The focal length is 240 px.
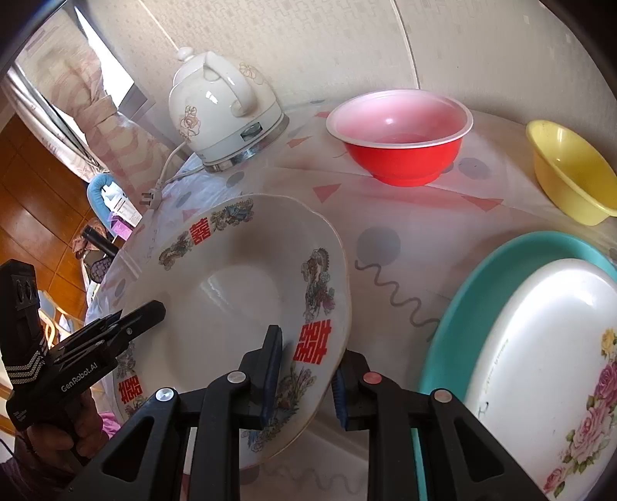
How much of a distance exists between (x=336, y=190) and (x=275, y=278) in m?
0.090

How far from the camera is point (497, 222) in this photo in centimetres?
11.6

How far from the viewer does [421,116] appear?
155mm

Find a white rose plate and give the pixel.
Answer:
(548, 365)

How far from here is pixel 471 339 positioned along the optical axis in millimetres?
91

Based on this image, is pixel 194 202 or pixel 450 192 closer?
pixel 450 192

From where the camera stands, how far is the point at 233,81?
17.4 cm

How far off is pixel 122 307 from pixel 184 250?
0.534ft

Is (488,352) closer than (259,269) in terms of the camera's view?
Yes

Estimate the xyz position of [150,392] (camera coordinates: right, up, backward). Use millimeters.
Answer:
(-111, -94, -125)

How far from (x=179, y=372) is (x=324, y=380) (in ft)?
0.421

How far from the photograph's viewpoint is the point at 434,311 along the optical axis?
0.112 meters

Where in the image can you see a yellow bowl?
(571, 169)

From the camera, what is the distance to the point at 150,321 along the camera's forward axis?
0.153 m

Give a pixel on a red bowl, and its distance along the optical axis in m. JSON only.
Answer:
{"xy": [401, 135], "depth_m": 0.177}

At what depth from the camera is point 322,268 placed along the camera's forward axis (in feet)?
0.375

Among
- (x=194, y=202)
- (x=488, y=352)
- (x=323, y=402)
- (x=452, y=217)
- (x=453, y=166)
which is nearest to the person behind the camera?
(x=488, y=352)

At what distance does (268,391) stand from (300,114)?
0.354m

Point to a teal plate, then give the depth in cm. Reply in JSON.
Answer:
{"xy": [489, 269], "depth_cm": 9.9}

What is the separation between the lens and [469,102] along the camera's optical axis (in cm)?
18.5

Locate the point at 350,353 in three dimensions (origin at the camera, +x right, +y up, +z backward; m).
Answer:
(0.019, -0.037, -0.090)

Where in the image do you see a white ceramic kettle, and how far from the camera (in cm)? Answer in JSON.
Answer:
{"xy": [220, 112], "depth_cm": 22.7}
